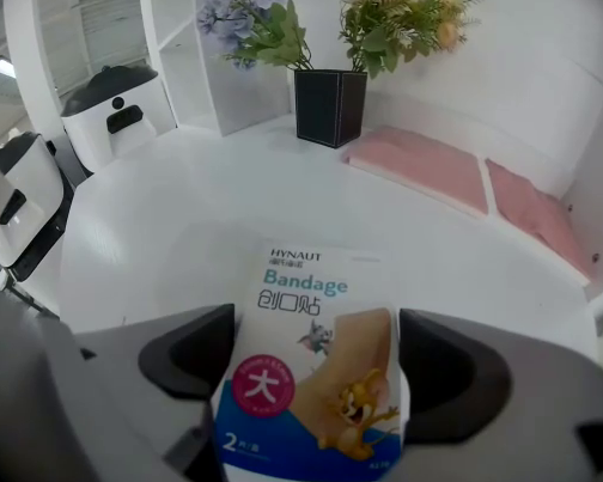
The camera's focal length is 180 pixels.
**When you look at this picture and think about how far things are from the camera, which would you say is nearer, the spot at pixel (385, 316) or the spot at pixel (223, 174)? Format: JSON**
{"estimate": "spot at pixel (385, 316)"}

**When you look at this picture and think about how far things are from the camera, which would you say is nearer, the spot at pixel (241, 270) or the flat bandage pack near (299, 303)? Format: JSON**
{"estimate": "flat bandage pack near (299, 303)"}

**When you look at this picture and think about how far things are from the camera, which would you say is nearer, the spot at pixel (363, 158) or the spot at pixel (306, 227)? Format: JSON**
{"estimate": "spot at pixel (306, 227)"}

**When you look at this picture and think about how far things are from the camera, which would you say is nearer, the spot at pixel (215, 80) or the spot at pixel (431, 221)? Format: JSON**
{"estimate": "spot at pixel (431, 221)"}

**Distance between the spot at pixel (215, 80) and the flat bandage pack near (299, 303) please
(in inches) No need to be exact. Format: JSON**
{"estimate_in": 16}

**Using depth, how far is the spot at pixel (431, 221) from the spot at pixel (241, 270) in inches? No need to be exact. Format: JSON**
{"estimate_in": 7}

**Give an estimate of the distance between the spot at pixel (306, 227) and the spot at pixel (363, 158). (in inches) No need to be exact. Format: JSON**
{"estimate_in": 6}

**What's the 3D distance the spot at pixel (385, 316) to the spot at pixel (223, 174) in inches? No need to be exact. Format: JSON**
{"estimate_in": 10}

